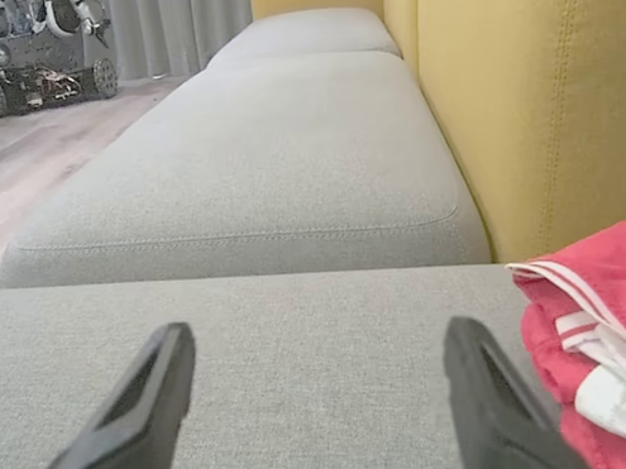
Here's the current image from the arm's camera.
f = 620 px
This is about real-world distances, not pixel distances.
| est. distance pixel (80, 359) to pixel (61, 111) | 304.8 cm |
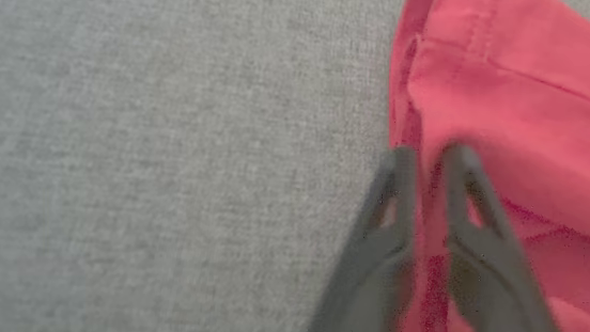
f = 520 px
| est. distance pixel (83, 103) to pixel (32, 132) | 1.2 cm |
